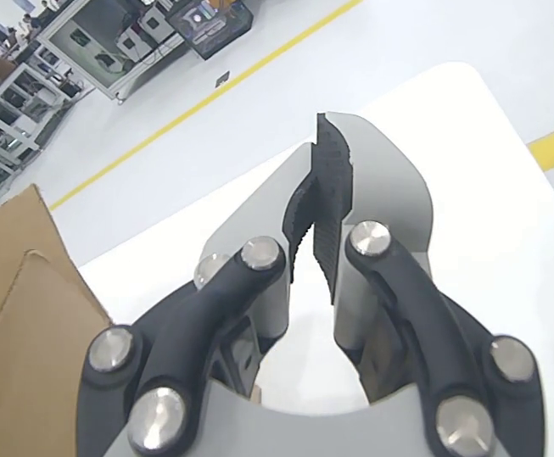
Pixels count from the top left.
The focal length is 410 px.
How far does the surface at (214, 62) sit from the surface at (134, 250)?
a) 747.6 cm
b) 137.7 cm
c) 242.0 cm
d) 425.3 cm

c

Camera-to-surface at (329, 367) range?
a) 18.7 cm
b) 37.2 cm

b

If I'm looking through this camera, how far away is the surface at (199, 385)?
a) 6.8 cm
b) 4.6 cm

a

